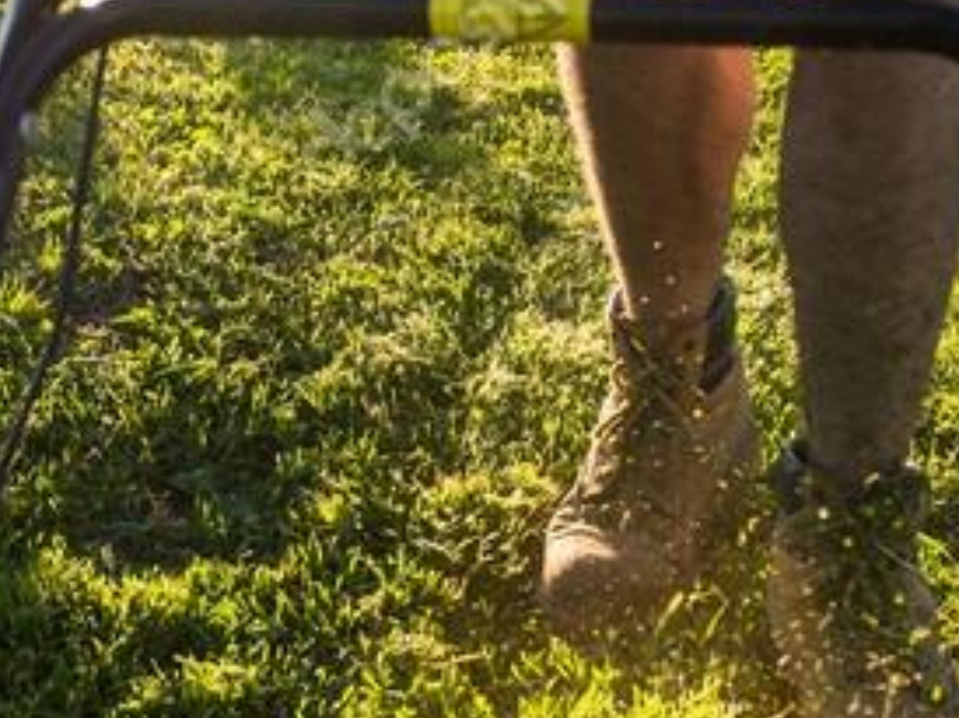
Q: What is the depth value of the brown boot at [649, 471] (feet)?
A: Roughly 5.4 feet.
